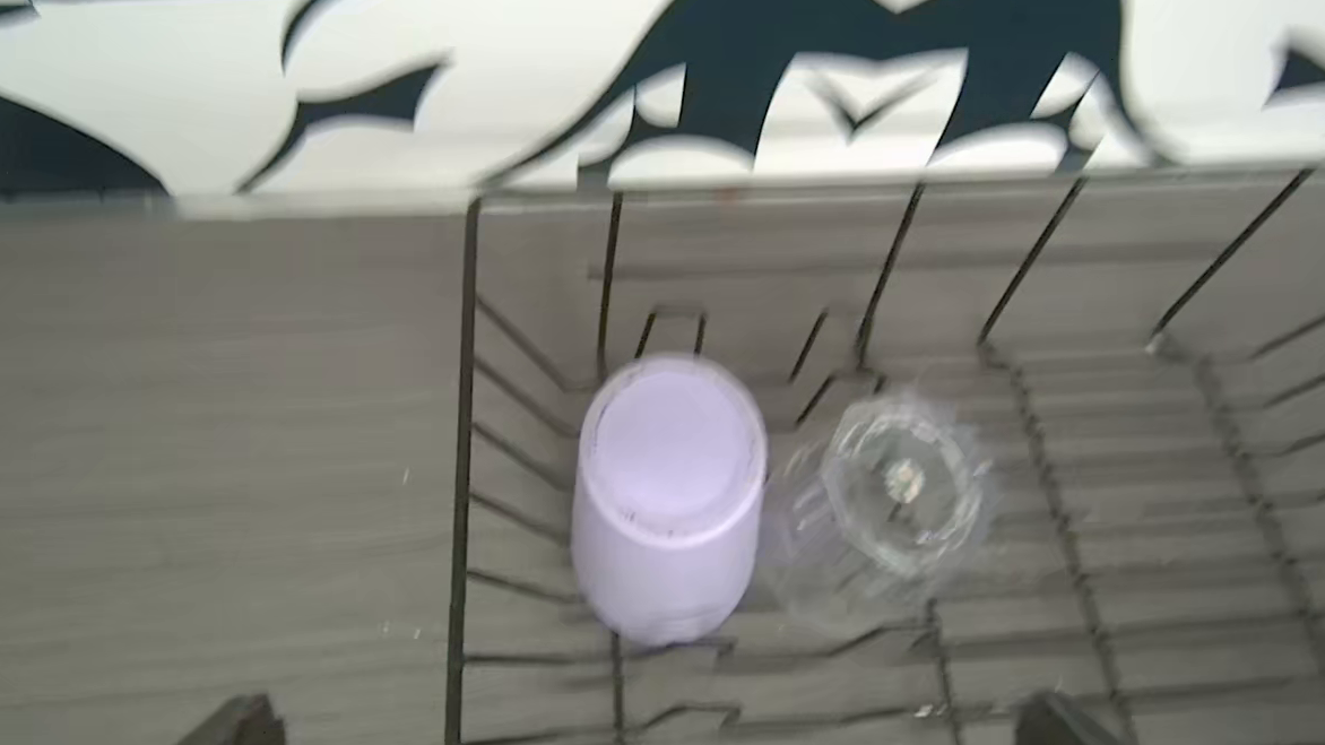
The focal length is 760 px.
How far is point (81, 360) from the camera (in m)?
0.414
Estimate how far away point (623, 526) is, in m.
0.234
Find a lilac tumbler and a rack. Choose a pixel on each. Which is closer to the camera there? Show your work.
Lilac tumbler: at (675, 445), depth ≈ 24.4 cm
Rack: at (1316, 563), depth ≈ 39.8 cm
Comparison: 24.4 < 39.8
Closer to the camera: lilac tumbler
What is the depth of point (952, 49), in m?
0.450
